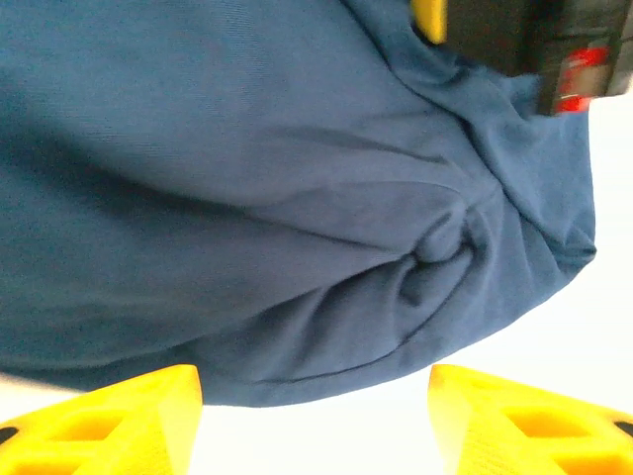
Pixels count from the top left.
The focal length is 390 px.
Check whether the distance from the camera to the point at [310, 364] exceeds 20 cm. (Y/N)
N.
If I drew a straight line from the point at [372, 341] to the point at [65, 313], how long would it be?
Approximately 10.9 cm.
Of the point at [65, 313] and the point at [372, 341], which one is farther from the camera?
The point at [372, 341].
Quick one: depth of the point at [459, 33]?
Approximately 15.2 cm.
